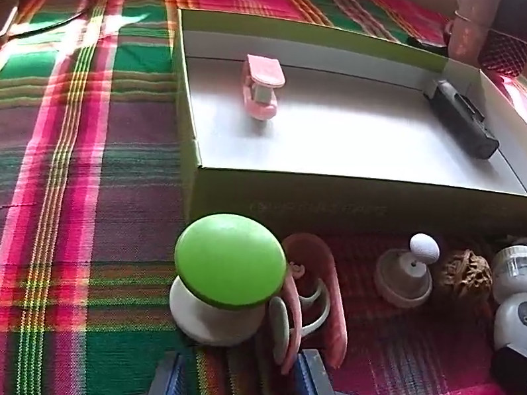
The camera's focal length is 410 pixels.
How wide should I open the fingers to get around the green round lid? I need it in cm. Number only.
3.3
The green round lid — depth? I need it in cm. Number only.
11.8
